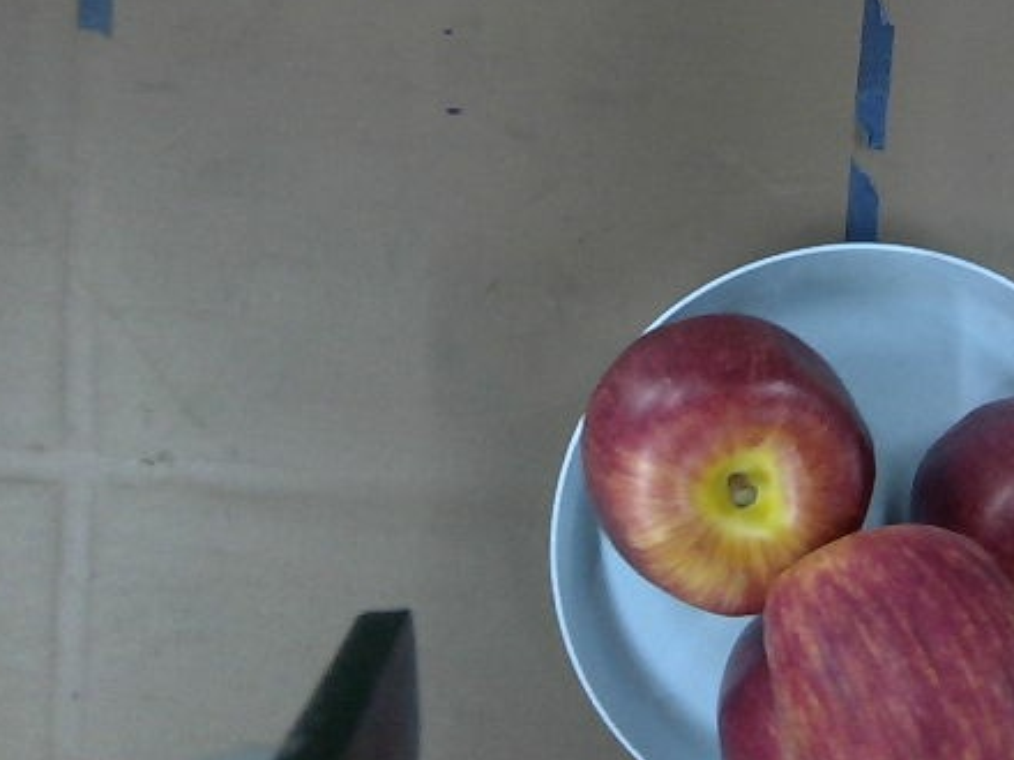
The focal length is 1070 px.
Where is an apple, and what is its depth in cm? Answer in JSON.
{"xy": [727, 443], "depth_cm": 26.0}
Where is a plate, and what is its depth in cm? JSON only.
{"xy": [925, 332], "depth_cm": 32.7}
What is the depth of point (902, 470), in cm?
33.2
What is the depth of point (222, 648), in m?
0.33
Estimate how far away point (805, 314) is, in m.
0.32
